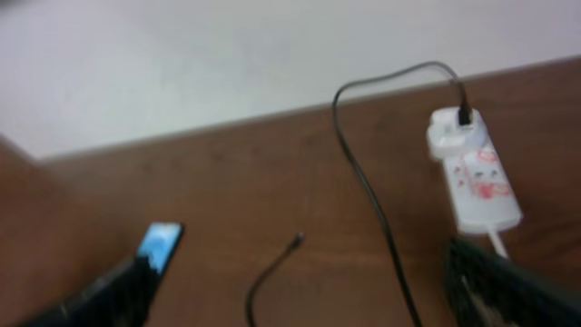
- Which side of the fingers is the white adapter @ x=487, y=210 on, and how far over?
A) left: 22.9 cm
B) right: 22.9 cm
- B) right: 22.9 cm
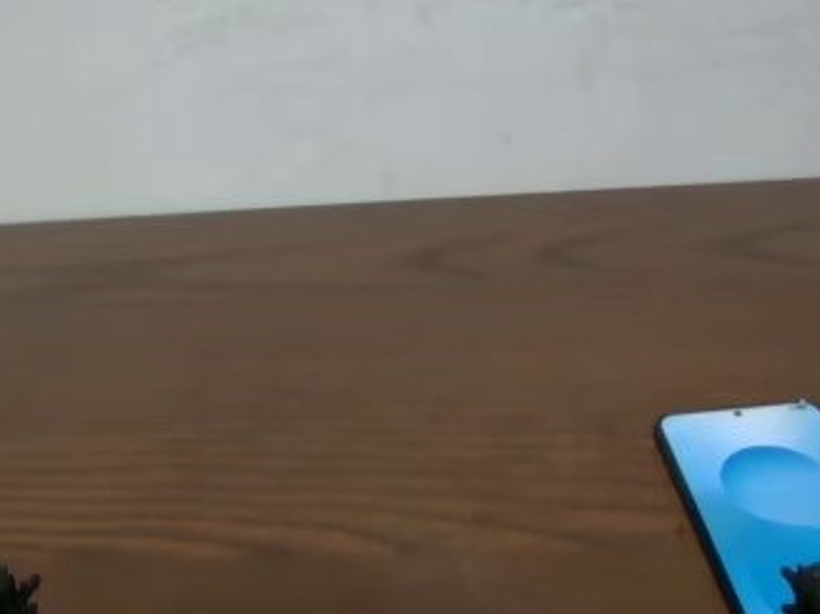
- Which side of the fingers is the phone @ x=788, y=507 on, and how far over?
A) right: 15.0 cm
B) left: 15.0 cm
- A) right: 15.0 cm
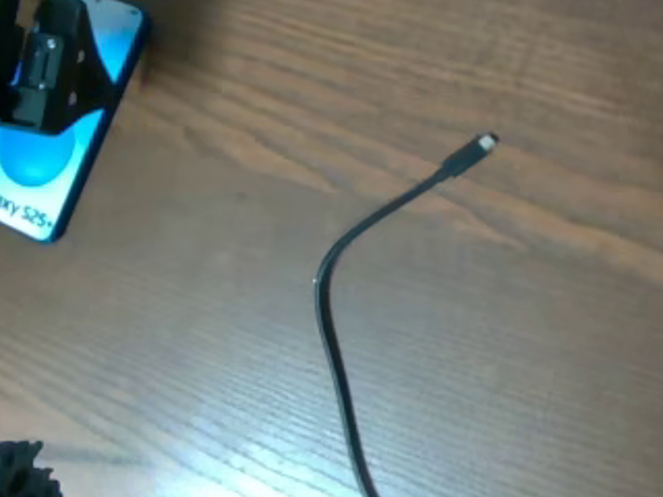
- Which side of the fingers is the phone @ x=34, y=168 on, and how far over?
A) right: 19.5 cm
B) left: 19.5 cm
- B) left: 19.5 cm
